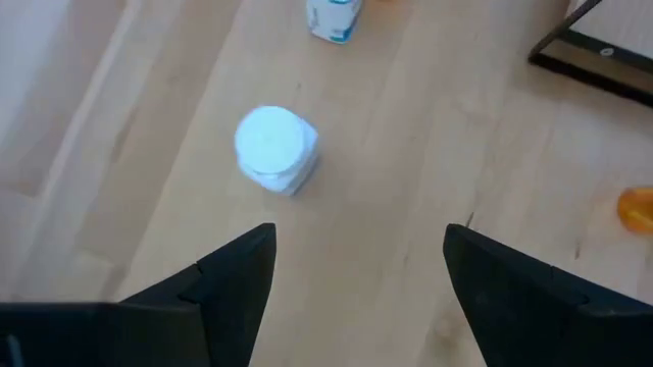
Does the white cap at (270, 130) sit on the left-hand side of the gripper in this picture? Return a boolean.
True

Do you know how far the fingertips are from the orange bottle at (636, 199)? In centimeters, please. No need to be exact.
27 cm.

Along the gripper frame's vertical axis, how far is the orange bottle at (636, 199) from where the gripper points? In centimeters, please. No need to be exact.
4 cm down.

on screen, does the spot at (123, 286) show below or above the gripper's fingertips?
Below.

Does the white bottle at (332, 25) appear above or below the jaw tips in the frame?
Above.

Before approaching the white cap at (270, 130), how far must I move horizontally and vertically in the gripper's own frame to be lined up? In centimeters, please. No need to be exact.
4 cm left, then 2 cm up.

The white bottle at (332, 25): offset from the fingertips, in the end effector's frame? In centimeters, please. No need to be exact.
1 cm left, then 9 cm up, then 18 cm forward.

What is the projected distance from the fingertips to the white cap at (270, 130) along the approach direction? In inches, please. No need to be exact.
3 in.

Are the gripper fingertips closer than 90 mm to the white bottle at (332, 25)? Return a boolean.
False

